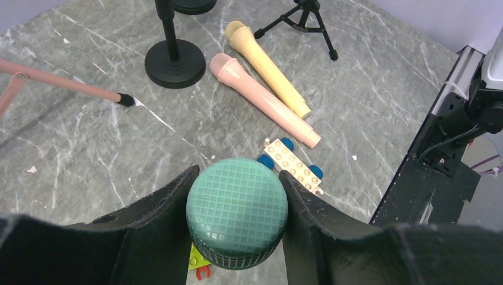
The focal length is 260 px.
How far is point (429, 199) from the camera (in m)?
0.427
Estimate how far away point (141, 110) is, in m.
0.431
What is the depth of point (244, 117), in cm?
45.3
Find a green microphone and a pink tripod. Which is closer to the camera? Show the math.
Green microphone: pixel (236, 200), depth ≈ 9.1 cm
Pink tripod: pixel (23, 73), depth ≈ 28.6 cm
Comparison: 9.1 < 28.6
Closer: green microphone
